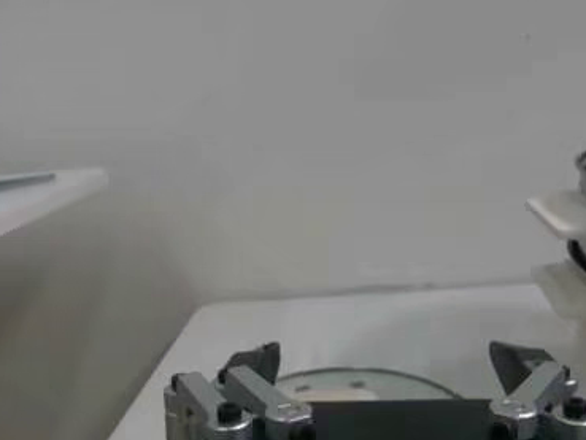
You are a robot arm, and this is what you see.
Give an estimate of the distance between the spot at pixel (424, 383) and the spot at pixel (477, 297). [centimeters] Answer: 21.2 centimeters
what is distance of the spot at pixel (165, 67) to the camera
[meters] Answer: 0.666 meters
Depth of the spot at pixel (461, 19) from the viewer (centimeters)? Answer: 60.5 centimeters
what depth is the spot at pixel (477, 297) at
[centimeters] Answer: 66.2 centimeters
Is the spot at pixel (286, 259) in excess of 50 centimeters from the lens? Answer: yes
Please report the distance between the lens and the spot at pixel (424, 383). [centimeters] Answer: 49.3 centimeters
